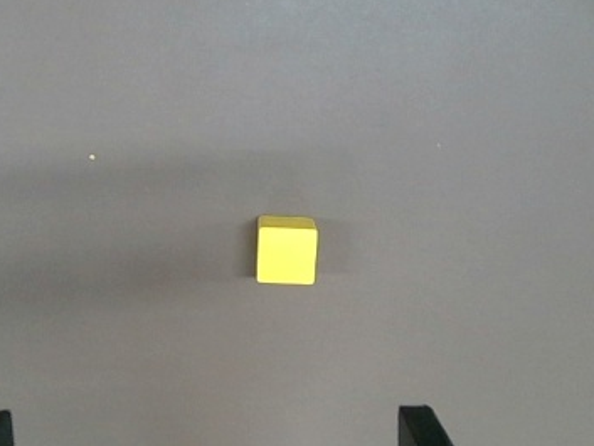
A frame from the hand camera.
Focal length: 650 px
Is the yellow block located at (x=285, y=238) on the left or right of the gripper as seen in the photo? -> right
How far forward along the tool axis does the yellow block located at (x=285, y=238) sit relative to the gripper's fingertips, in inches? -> 15.0
